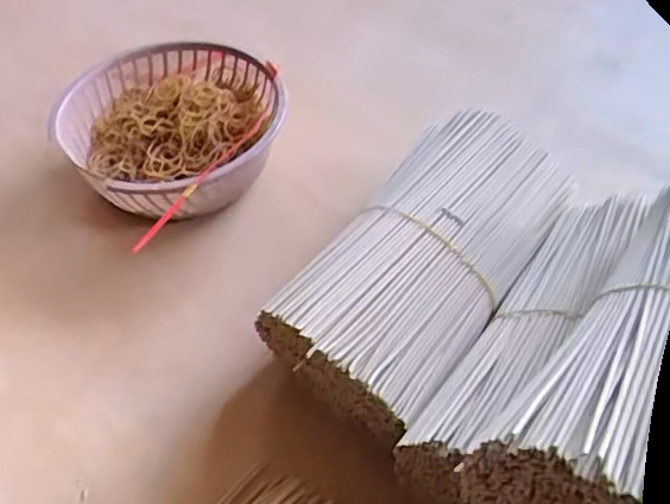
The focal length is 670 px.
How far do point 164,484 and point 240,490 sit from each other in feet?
0.217

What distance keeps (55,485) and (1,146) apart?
0.488m

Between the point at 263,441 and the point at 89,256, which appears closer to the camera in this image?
the point at 263,441

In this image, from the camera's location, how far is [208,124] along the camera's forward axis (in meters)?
0.756

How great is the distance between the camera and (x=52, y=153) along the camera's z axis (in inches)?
31.76

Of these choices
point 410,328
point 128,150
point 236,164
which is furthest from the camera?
point 128,150

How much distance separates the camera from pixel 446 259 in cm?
57.2

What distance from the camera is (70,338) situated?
662 millimetres

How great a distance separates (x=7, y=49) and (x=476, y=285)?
2.503 ft

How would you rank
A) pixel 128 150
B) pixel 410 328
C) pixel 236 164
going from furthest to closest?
pixel 128 150 → pixel 236 164 → pixel 410 328

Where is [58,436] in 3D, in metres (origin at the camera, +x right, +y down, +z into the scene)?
(-0.240, 0.161, 0.581)

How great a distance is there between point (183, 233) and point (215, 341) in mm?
153

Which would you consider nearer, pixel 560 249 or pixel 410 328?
pixel 410 328

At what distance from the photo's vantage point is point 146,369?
24.71 inches

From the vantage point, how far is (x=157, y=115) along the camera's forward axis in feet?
2.538

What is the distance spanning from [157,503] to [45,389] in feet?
0.519

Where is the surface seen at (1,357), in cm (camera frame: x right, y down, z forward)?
(-32.4, 10.2, 65.0)

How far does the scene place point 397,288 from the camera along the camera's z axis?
1.806 feet

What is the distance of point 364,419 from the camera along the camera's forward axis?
545 millimetres

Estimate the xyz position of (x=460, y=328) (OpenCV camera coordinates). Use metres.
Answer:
(0.105, 0.064, 0.559)

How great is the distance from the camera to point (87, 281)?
2.320 ft

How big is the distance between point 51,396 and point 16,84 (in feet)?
1.624

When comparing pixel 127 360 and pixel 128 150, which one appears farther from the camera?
pixel 128 150
